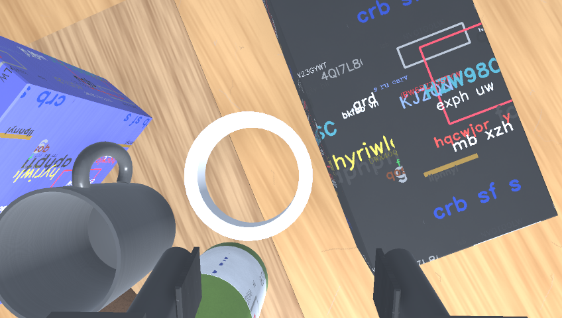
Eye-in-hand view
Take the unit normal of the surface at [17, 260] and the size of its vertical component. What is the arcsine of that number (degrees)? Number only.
0
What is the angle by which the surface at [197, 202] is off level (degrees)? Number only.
0
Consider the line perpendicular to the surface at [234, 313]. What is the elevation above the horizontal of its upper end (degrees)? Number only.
29
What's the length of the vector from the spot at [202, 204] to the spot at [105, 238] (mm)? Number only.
93
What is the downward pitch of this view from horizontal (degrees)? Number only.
86
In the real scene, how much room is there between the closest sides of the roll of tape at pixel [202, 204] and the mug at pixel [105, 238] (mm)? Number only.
22
